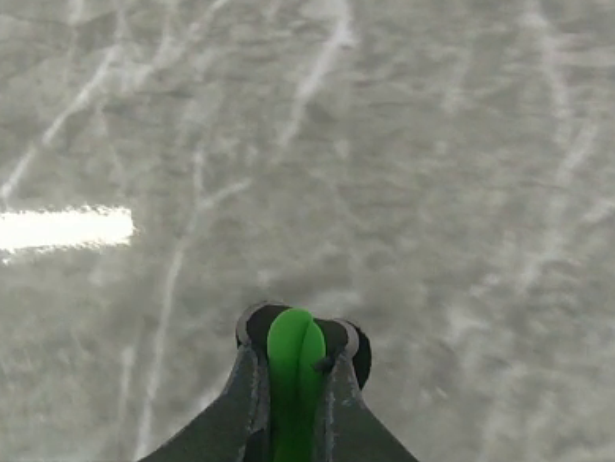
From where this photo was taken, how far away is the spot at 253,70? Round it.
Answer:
12 in
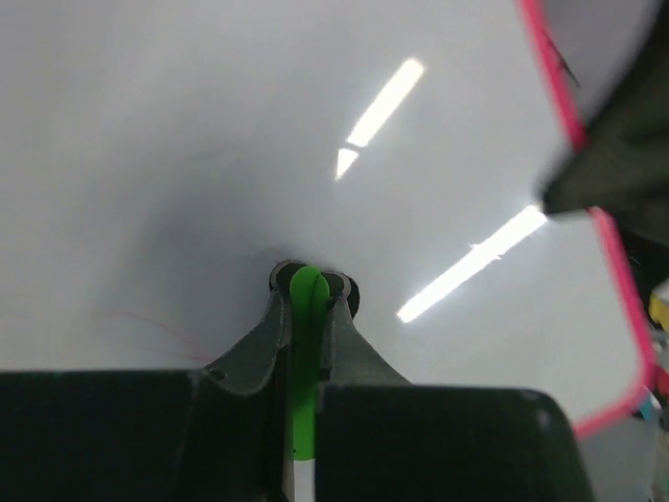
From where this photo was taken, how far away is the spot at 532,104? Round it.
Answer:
6 in
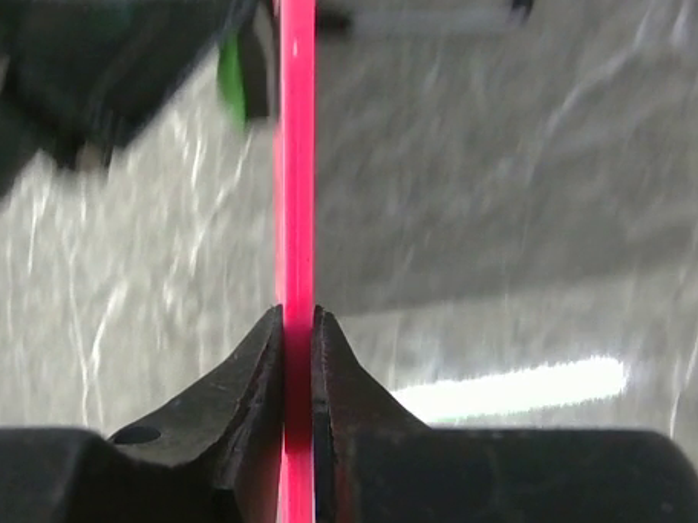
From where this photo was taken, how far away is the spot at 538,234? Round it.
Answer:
13 in
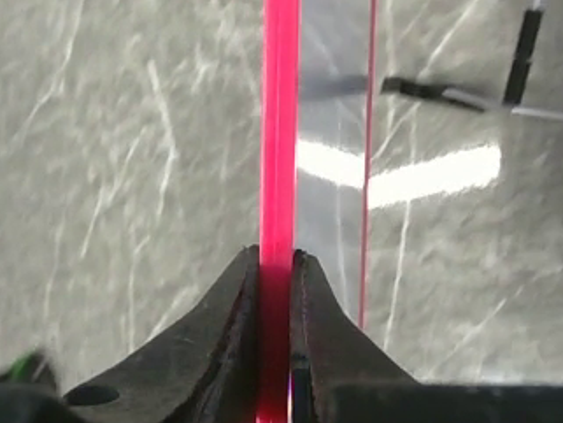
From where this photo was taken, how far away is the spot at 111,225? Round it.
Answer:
28 in
